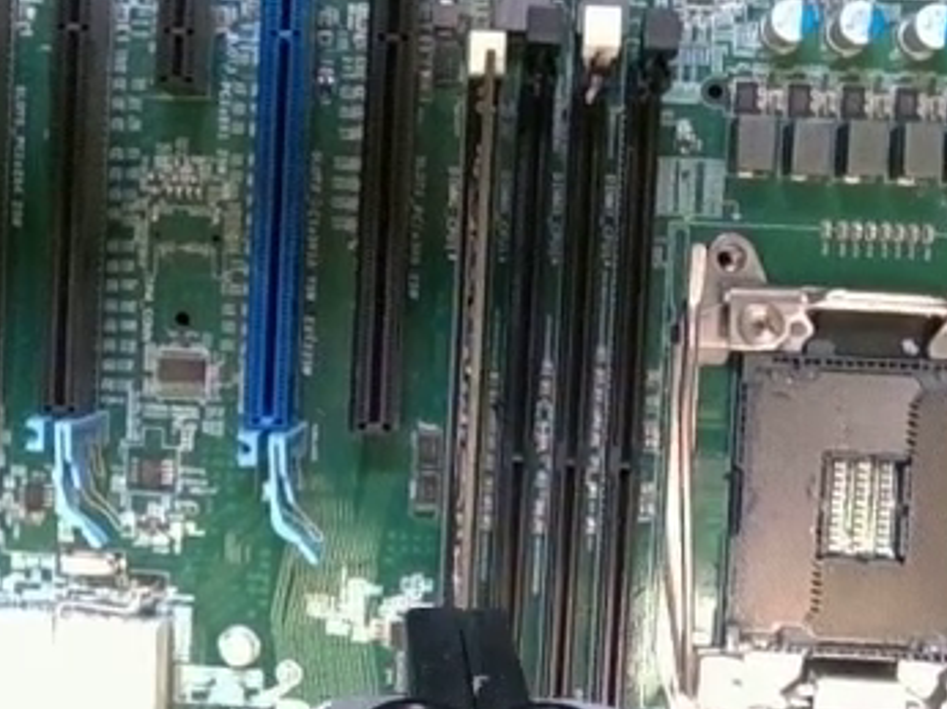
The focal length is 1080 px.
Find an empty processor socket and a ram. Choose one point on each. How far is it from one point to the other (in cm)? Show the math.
Empty processor socket: at (858, 488), depth ≈ 20.9 cm
Ram: at (477, 324), depth ≈ 21.1 cm
Gap in the image plane ≈ 8.1 cm
Depth gap = 21.1 - 20.9 = 0.2 cm
Straight-line distance = √(gap in the image plane² + depth gap²) = √(8.1² + 0.2²) = 8.1 cm
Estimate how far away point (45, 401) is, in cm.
21.0
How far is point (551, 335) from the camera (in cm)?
21.1
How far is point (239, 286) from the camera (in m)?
0.216
